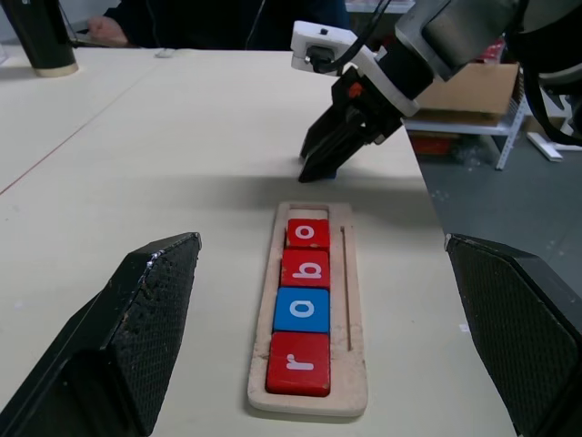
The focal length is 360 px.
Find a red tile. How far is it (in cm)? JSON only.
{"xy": [297, 370], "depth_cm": 18.1}
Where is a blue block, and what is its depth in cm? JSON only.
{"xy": [302, 309], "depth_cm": 21.1}
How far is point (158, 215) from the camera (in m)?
0.293
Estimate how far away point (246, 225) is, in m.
0.284
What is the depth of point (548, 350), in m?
0.063
